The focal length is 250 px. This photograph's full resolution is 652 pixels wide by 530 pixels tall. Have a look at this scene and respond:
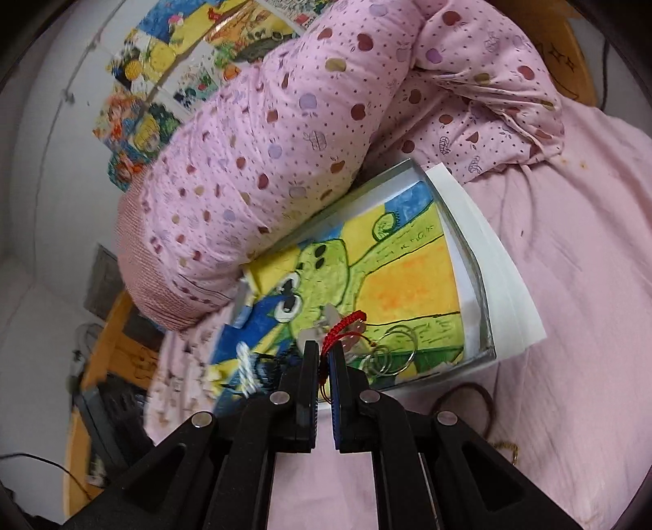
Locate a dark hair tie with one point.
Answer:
[469, 404]

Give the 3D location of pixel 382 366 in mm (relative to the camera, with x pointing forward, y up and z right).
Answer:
(210, -73, 54)

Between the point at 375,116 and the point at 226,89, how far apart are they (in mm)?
295

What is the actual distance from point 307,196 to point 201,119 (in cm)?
27.4

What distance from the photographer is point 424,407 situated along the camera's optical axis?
16.8cm

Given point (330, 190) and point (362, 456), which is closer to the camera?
point (362, 456)

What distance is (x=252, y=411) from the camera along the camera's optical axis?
0.071m

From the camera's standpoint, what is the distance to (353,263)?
0.303 meters

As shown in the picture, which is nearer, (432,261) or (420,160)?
(432,261)

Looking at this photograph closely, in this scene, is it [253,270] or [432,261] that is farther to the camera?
[253,270]

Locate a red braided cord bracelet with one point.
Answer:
(346, 324)

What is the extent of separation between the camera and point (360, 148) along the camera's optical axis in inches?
9.86

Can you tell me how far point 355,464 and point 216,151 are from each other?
411mm

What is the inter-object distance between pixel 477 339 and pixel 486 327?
0.103 feet

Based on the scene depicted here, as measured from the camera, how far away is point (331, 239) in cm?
35.6

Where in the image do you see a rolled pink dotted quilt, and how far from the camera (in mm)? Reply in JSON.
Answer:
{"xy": [261, 163], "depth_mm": 260}

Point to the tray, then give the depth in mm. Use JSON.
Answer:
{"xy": [415, 285], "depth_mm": 228}

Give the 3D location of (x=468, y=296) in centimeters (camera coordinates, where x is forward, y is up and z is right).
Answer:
(18.5, -1.0, 12.3)

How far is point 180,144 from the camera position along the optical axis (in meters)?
0.361

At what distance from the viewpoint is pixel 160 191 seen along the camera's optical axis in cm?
38.6

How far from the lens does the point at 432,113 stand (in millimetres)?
243
